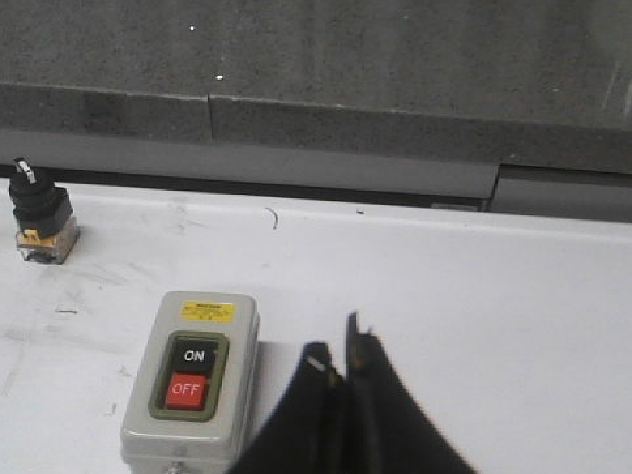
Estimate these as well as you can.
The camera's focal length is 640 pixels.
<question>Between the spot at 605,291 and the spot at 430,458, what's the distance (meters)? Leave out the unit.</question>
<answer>0.434</answer>
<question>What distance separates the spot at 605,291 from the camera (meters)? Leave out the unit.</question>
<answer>0.463</answer>
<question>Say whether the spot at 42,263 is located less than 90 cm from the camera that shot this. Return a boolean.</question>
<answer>True</answer>
